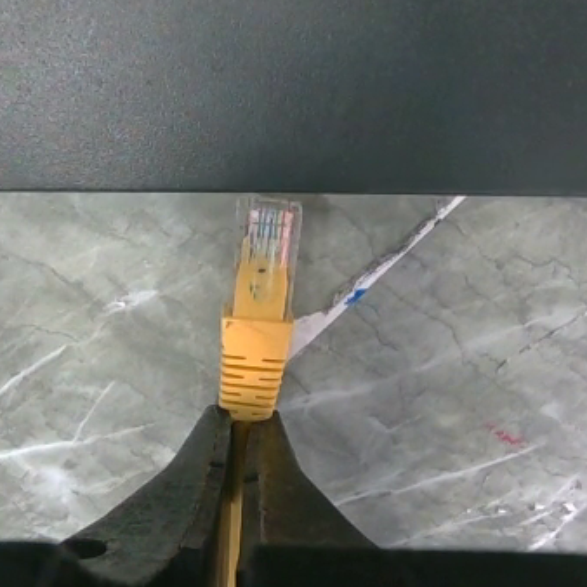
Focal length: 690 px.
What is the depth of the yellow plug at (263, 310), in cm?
12.9
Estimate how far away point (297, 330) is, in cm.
14.2
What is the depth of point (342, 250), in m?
0.135
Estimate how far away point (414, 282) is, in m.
0.137
